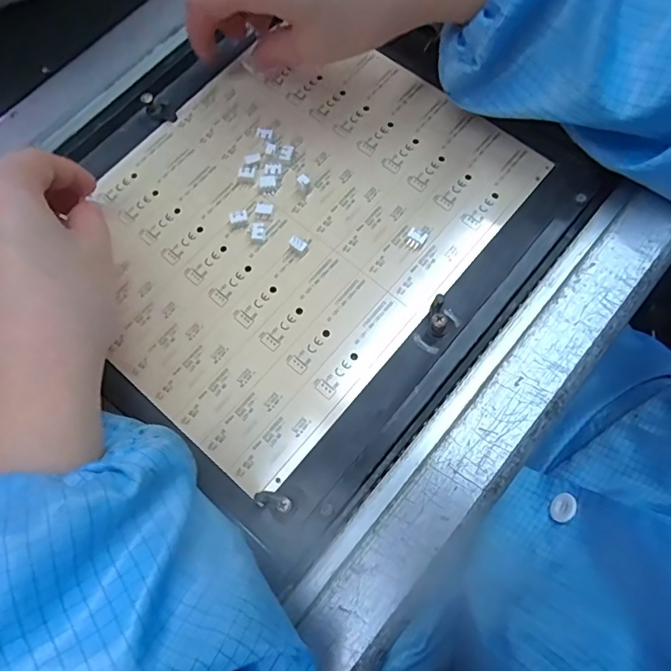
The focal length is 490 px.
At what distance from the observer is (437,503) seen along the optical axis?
9.10 inches

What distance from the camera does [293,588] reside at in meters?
0.236

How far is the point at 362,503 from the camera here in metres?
0.244

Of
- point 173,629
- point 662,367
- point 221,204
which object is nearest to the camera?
point 173,629

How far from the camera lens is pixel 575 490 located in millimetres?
329

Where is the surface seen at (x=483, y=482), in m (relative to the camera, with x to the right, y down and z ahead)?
(0.071, 0.070, 0.233)

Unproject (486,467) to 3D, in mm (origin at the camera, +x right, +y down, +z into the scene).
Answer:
(73, 64, 235)

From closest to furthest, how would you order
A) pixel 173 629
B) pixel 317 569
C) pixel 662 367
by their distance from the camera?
pixel 173 629, pixel 317 569, pixel 662 367

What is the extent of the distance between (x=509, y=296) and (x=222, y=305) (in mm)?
159

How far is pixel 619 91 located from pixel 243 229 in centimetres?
20.7

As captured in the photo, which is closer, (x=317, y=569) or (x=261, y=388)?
(x=317, y=569)

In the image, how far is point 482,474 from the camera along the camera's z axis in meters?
0.234

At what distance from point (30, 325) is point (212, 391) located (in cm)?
10.0

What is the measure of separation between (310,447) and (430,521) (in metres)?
0.069

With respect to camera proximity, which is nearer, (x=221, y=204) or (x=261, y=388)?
(x=261, y=388)

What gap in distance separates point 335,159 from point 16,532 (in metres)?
0.249

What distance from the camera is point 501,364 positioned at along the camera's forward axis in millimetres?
252

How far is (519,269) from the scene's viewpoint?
0.268 meters

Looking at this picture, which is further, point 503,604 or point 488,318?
point 503,604

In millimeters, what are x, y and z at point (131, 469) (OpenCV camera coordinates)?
(-68, 45, 162)

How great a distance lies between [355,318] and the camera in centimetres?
27.1

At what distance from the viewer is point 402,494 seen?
0.234 m

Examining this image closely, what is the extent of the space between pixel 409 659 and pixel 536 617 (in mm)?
180
